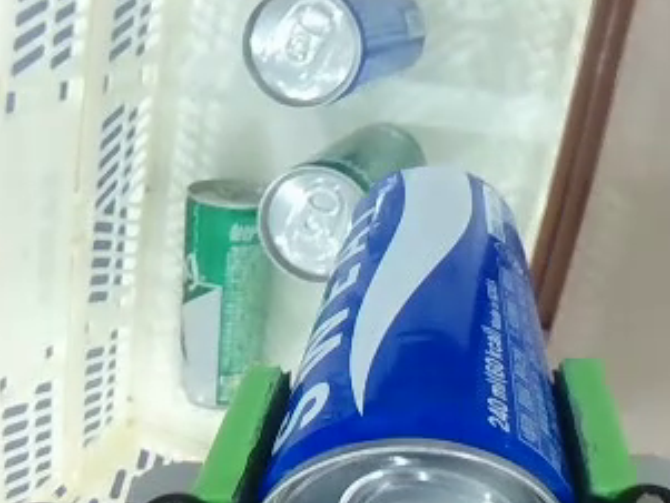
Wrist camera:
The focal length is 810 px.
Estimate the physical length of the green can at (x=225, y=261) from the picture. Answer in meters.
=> 0.134
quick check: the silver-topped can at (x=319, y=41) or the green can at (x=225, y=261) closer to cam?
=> silver-topped can
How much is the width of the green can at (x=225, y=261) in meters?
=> 0.050
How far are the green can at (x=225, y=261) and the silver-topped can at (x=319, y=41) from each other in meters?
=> 0.169
